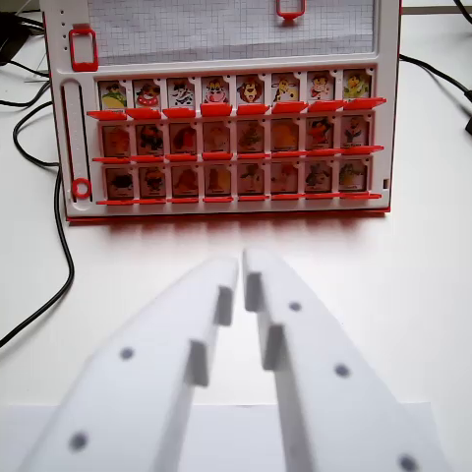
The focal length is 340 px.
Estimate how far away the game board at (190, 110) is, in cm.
30.3
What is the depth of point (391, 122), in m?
0.301
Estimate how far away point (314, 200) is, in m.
0.316
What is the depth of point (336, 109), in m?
0.303
